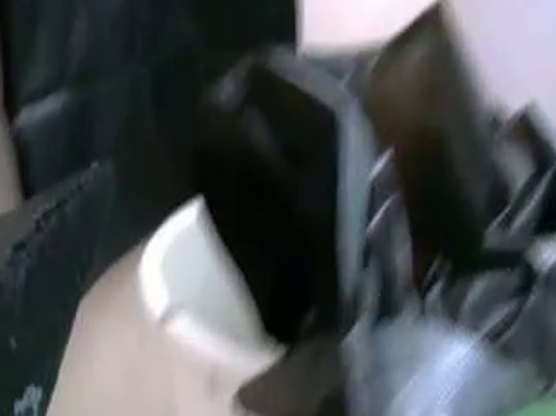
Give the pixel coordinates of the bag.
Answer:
(439,292)

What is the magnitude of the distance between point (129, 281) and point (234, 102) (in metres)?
0.340

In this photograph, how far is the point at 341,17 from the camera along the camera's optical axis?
710mm

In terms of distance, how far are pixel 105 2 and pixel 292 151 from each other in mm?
277

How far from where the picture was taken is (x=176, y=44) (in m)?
0.483

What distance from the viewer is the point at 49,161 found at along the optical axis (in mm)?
398

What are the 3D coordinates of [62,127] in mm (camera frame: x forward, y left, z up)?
(405, 148, 42)

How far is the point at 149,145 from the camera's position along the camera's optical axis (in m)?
0.477

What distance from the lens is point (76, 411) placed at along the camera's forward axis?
503 millimetres

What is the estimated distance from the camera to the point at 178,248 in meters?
0.367

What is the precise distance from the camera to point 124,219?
1.541 ft

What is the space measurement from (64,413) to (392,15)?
0.552 meters

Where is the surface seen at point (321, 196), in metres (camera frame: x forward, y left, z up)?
(0.197, -0.015, 0.003)

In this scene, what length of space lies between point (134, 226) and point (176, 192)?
0.048 meters

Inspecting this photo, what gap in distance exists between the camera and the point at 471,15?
0.915m
